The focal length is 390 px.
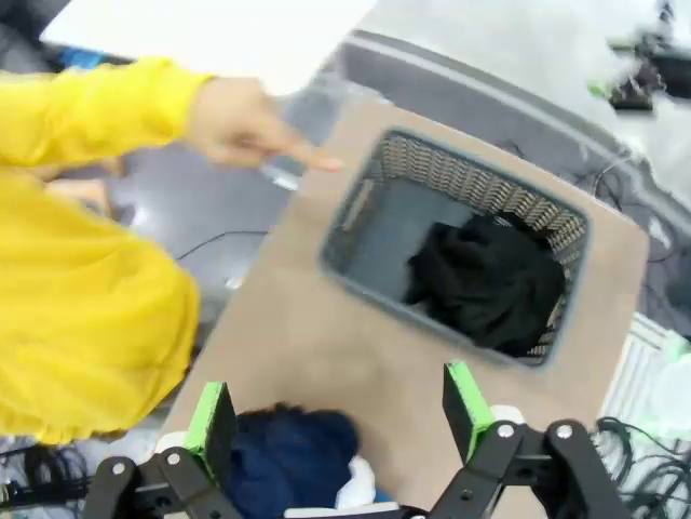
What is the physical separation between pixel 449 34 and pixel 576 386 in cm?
158.5

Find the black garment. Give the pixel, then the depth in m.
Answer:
(486, 281), 0.399 m

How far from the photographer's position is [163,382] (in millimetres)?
647

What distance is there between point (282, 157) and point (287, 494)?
58.53 inches

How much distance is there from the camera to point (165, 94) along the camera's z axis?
0.32m

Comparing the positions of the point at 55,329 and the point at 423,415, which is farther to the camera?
the point at 423,415

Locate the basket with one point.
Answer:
(368, 211)

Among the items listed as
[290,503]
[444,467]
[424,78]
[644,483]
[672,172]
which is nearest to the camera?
[290,503]

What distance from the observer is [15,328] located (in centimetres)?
35.8

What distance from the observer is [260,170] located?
1635 millimetres

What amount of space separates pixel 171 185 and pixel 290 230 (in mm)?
1361

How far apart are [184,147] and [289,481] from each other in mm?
1753

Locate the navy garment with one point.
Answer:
[287,454]

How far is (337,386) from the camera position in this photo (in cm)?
54.0

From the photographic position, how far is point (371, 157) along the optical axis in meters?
0.49

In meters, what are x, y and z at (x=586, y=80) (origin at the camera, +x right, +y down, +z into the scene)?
(1.014, -0.759, 1.286)

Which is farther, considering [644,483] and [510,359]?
[644,483]

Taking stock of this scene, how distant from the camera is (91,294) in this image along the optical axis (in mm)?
474

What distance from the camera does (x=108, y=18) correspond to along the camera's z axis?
88.4 centimetres

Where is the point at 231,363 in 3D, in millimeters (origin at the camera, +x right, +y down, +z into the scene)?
(-171, 154, 563)
